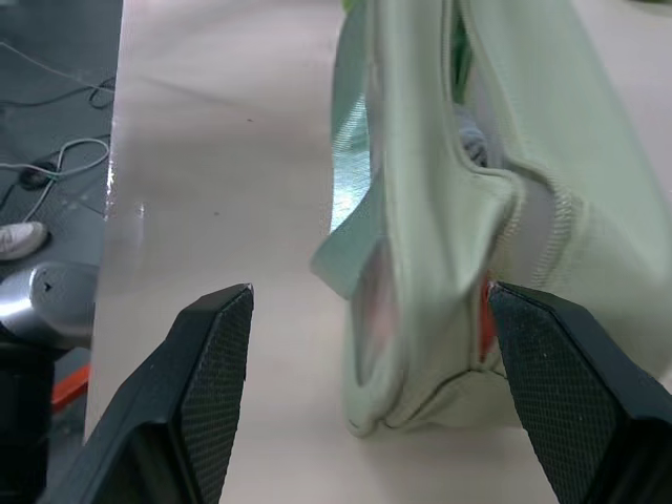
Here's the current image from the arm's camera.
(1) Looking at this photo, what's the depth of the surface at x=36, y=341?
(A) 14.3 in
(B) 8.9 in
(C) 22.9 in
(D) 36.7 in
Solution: (A)
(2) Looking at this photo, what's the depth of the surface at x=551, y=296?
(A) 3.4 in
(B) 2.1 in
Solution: (A)
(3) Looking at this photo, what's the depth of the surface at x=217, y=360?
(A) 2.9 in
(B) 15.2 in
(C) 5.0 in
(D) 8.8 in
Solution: (A)
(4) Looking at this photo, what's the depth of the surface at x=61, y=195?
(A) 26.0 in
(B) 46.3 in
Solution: (B)
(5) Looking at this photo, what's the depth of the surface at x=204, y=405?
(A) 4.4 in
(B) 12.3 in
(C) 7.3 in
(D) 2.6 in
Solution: (D)
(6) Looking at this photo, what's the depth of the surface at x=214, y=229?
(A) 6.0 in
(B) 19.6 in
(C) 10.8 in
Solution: (C)
